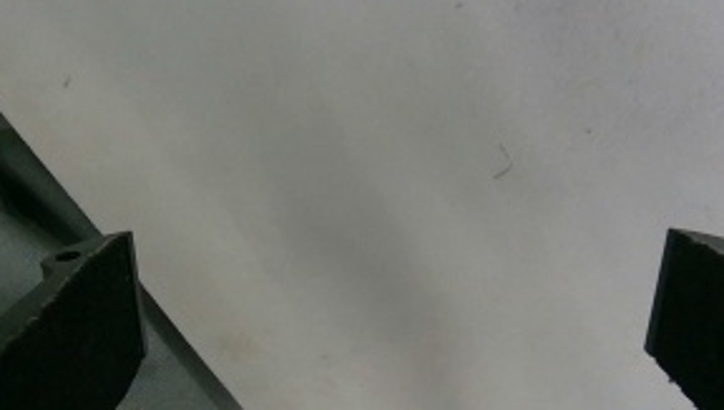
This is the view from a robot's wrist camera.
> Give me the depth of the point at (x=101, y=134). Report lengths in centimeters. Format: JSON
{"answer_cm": 12.8}
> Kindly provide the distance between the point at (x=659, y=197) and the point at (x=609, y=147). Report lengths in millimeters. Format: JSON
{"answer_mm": 19}
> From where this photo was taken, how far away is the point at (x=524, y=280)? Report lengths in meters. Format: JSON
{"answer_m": 0.144}
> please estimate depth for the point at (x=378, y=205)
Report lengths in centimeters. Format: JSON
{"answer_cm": 13.6}
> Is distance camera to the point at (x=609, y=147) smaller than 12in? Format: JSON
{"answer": true}
